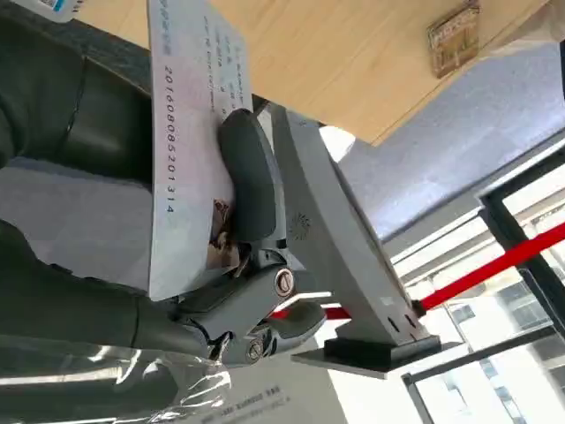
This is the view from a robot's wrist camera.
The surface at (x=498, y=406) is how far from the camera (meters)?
The surface at (x=498, y=406) sits about 2.99 m away.
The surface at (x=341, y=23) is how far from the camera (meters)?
The surface at (x=341, y=23) sits about 0.37 m away.
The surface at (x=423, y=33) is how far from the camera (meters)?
The surface at (x=423, y=33) sits about 0.42 m away.
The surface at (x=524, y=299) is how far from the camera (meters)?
The surface at (x=524, y=299) sits about 2.98 m away.
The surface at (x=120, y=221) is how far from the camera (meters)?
The surface at (x=120, y=221) sits about 1.83 m away.
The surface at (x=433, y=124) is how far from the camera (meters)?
The surface at (x=433, y=124) sits about 2.09 m away.
